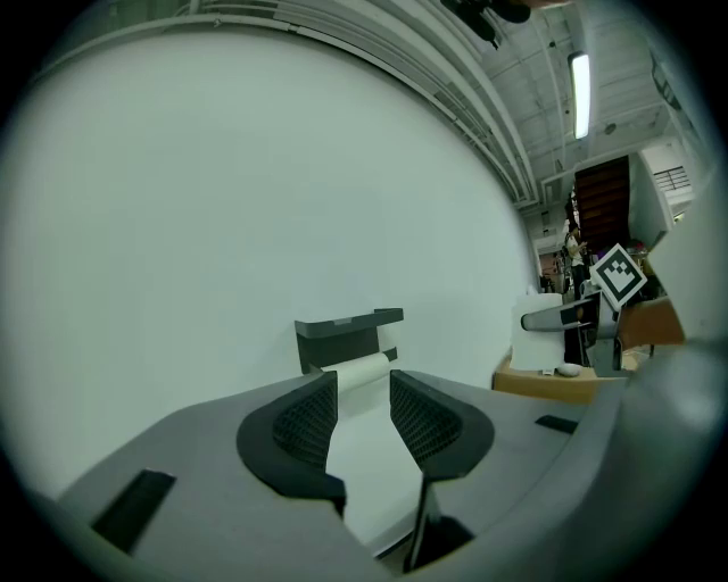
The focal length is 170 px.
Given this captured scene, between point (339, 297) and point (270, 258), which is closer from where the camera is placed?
point (270, 258)

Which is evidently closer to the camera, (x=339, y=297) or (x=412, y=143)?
(x=339, y=297)

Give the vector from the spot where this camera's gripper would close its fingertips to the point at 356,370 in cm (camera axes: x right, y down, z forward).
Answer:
(-2.0, 8.1, 15.3)

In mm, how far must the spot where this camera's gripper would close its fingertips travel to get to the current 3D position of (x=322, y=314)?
228

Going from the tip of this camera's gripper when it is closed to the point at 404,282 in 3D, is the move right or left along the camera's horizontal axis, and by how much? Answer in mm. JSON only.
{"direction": "right", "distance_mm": 99}

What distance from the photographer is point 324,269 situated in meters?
0.334

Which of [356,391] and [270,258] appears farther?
[356,391]

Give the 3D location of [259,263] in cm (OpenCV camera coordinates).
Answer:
(-18.2, -4.3, 27.1)

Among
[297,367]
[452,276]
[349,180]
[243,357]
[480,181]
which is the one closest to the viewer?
[243,357]

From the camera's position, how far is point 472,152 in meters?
1.320

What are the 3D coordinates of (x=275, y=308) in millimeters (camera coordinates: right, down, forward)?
(-153, 36, 277)

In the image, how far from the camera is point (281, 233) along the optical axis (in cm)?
29.6

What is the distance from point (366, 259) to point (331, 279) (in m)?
0.101

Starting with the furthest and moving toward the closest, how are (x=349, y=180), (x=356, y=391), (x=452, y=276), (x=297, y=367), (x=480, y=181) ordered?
(x=480, y=181) → (x=452, y=276) → (x=349, y=180) → (x=356, y=391) → (x=297, y=367)

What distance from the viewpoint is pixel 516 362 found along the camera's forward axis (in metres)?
0.825

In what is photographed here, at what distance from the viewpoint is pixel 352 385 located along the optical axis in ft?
0.823

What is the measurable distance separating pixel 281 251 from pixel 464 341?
2.249 ft

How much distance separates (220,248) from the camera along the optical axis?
9.30 inches

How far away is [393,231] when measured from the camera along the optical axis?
0.452 m

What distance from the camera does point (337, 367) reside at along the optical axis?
0.256m

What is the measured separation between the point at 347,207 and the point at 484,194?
136.3cm

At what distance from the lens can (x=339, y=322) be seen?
0.793ft

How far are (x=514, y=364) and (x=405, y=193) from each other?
1164mm

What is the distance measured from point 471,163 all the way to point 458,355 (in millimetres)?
1577

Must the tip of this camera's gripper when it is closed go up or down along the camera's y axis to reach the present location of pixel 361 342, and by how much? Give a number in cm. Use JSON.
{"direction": "down", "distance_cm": 6.0}

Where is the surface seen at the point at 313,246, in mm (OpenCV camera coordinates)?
(-101, -83, 327)

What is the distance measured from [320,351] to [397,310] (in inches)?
6.28
